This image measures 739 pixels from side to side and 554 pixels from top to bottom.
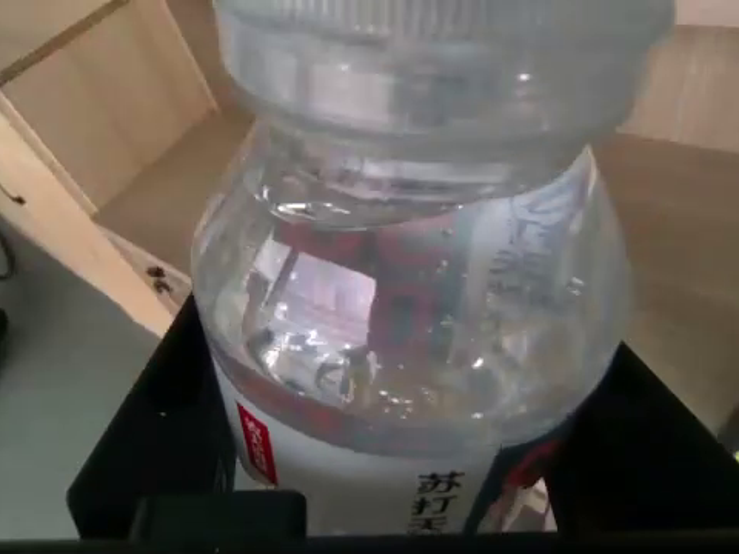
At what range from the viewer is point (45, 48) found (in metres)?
0.702

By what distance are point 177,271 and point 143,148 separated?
28.8 centimetres

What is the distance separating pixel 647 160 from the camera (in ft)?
2.033

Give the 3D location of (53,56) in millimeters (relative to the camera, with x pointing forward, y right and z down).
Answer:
(697, -465, -326)

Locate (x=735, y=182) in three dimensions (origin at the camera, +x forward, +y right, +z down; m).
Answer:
(0.572, 0.393, -0.102)

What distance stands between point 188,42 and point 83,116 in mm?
219

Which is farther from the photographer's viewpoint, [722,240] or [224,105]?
[224,105]

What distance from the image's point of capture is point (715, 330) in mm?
490

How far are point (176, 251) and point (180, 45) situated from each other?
0.375 metres

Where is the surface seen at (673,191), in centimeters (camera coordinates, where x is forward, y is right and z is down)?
(58.4, 33.7, -9.5)

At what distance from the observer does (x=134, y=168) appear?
85.5cm

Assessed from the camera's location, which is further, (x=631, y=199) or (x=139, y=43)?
(x=139, y=43)

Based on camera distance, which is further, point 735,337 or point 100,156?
point 100,156

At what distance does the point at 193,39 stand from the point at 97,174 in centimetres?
28.5

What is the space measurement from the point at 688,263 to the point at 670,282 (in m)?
0.030

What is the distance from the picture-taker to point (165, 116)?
2.829ft

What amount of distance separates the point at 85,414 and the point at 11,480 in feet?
0.836

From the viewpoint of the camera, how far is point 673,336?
0.494 metres

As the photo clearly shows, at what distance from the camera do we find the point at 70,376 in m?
1.480

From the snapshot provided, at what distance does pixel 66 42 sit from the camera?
0.708 m

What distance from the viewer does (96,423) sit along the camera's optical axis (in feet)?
4.407
